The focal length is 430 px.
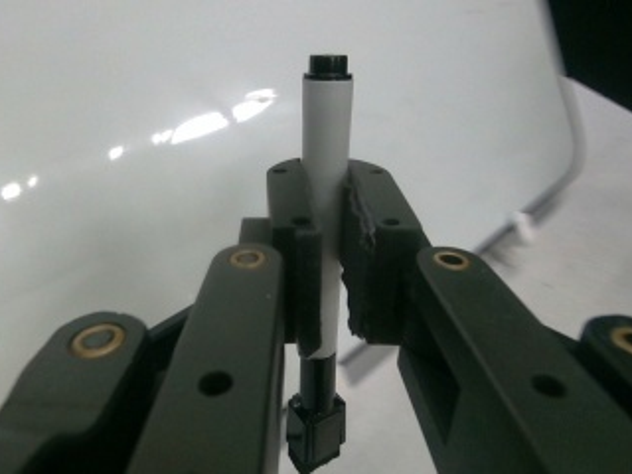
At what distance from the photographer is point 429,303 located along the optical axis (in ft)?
0.230

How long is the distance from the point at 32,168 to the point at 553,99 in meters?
0.335

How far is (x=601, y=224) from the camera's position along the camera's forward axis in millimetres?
348

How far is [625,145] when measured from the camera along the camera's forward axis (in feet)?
1.439

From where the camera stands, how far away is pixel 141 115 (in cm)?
15.6

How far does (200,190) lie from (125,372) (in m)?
0.123

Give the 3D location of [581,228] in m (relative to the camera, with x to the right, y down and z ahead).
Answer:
(0.206, -0.007, 0.342)

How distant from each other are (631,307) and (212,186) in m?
0.294

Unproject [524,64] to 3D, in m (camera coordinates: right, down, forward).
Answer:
(0.144, -0.120, 0.302)

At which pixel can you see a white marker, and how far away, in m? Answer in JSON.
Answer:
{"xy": [326, 178], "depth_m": 0.100}

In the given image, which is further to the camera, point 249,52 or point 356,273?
point 249,52

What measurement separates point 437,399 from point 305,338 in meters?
0.026

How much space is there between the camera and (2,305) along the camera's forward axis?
130mm

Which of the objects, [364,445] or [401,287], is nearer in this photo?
[401,287]

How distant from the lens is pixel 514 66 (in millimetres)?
295

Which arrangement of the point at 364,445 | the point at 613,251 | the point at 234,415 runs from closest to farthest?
the point at 234,415 → the point at 364,445 → the point at 613,251

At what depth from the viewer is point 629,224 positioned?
1.163 feet

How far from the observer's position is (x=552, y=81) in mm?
322
